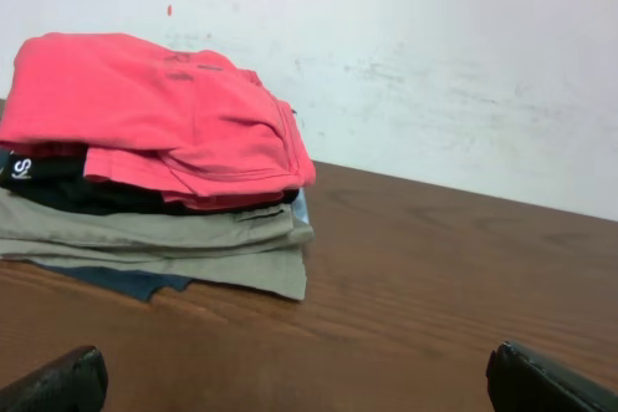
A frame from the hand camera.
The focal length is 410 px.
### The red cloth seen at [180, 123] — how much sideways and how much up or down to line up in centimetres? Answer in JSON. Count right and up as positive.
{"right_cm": -9, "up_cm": 1}

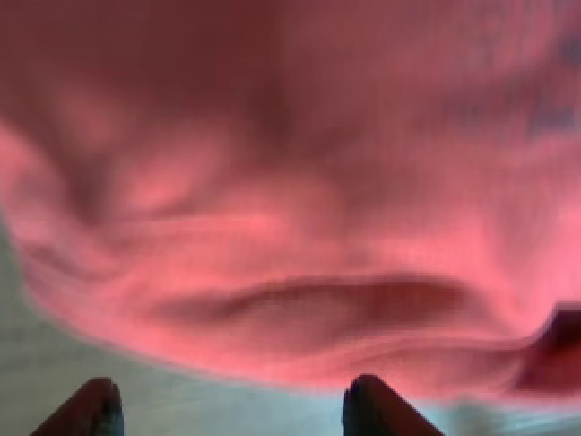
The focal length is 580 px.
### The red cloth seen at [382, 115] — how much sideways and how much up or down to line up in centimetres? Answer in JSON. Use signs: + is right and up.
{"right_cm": 4, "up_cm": 3}

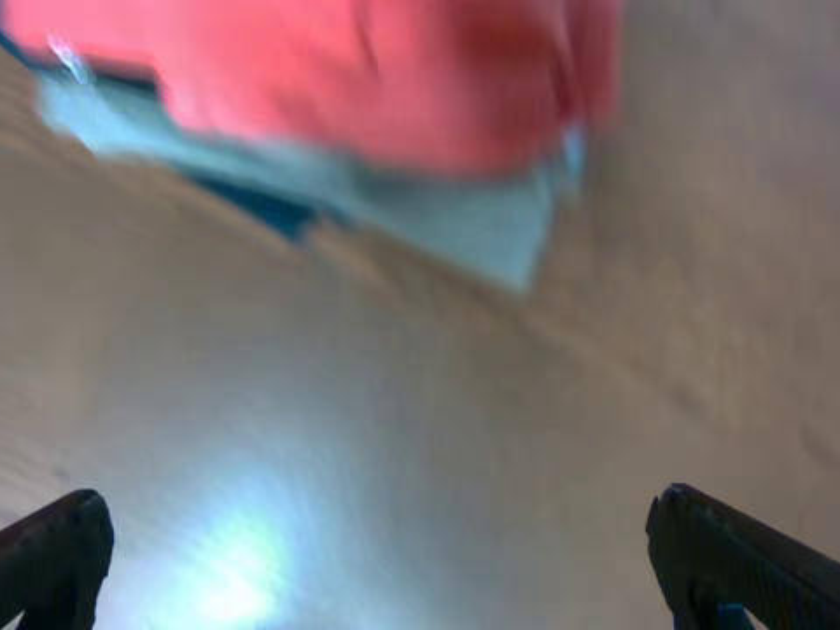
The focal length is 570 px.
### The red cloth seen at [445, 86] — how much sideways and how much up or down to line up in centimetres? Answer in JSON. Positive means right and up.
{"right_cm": 2, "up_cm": 6}

